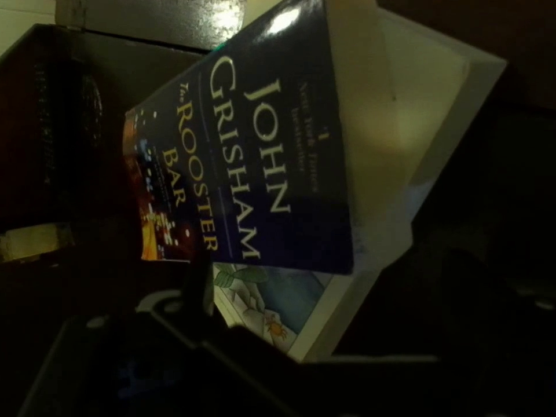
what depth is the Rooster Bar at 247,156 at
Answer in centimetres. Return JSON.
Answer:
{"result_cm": 18.9}
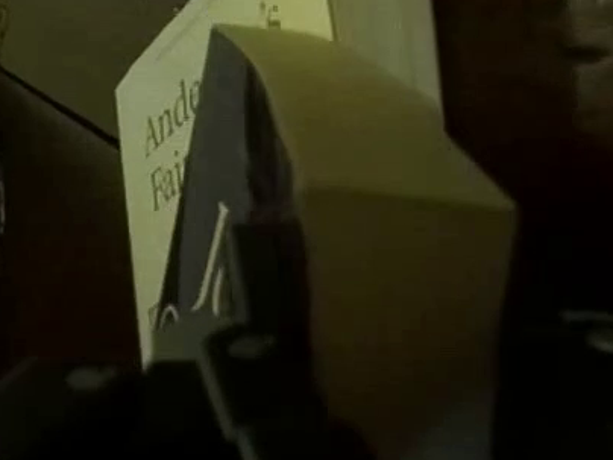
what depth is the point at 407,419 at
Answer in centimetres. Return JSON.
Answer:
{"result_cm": 14.6}
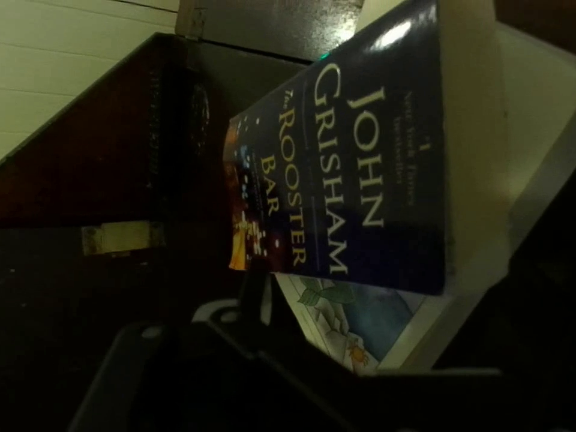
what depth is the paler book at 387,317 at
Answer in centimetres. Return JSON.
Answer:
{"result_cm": 21.0}
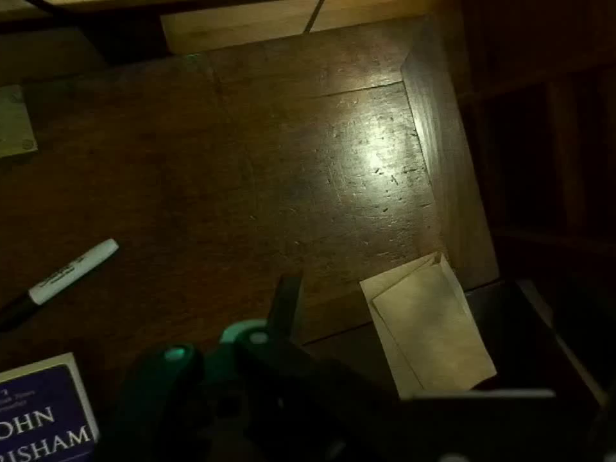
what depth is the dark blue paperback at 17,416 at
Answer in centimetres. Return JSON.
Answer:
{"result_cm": 43.1}
